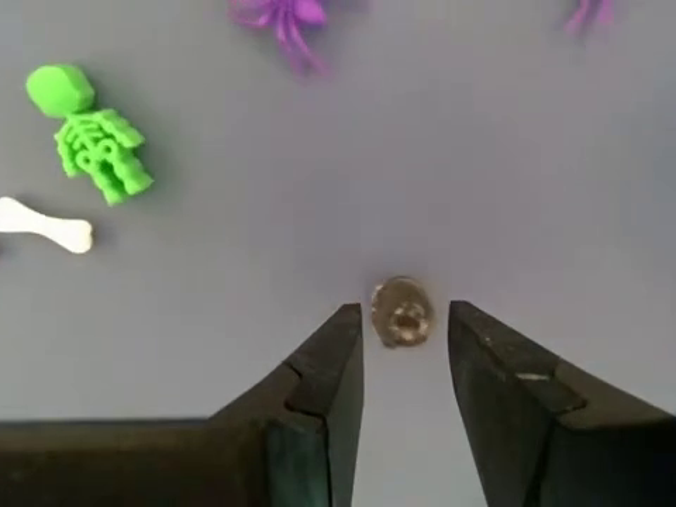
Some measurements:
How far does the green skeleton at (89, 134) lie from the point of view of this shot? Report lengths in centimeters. 11.0 cm
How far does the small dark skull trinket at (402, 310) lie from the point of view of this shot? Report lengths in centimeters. 13.0 cm
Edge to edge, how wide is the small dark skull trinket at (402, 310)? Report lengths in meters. 0.018 m
